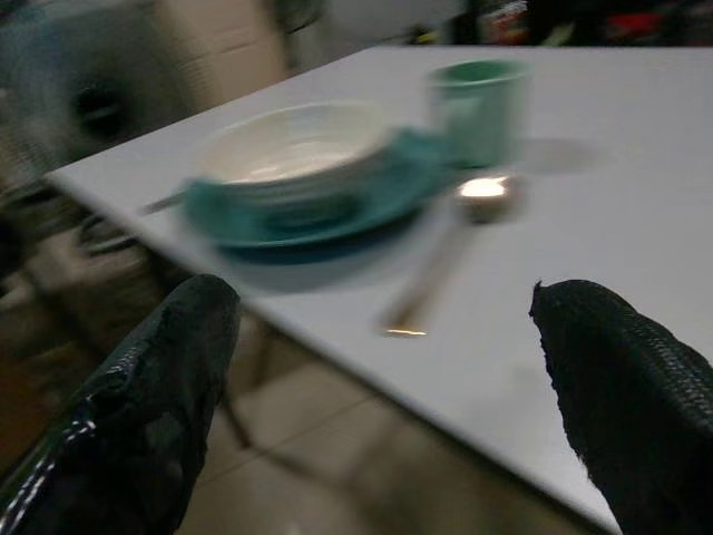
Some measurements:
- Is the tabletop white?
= Yes, it's white.
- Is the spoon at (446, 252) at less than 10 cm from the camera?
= No
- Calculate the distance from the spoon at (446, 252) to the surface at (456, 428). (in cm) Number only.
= 13.6
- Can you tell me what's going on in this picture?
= A blurry view between two dark gripper fingers shows a white table set with dishes, a mug and cutlery, with a fan in the background.
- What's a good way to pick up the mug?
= Grip it gently around its sides.
